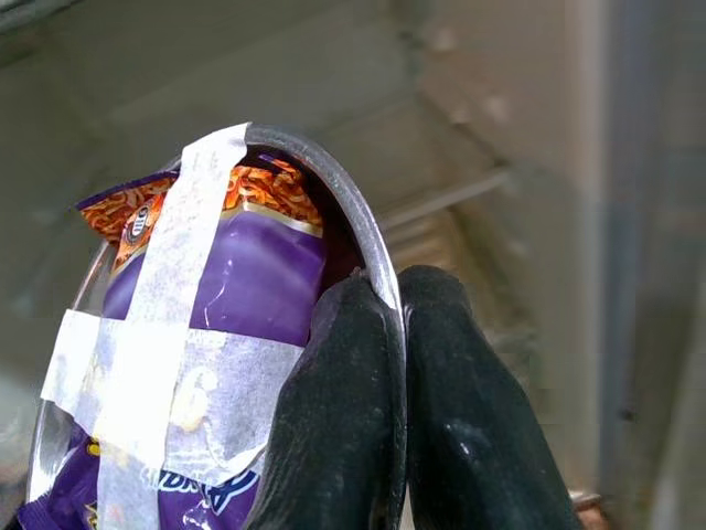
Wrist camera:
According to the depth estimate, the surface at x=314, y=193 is 5.0 inches from the camera.
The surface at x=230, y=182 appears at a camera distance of 4.9 inches.
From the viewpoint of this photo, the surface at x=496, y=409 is 2.4 inches away.
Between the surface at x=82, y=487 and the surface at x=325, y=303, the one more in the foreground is the surface at x=325, y=303.
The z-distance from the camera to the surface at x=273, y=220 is 4.7 inches.
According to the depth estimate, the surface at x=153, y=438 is 4.3 inches from the camera.
